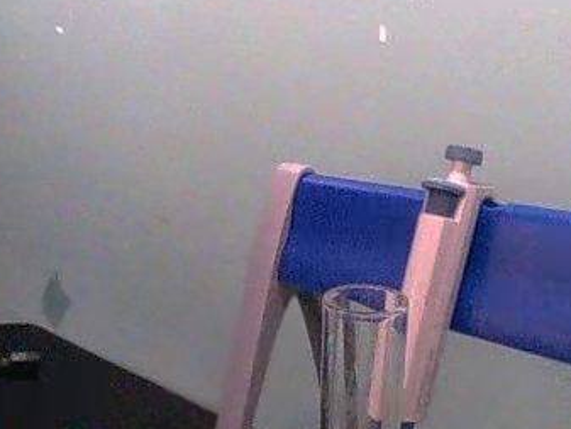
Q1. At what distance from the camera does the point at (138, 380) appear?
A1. around 73 cm

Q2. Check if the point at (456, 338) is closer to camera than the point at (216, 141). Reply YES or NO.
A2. YES

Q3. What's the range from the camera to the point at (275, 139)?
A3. around 57 cm

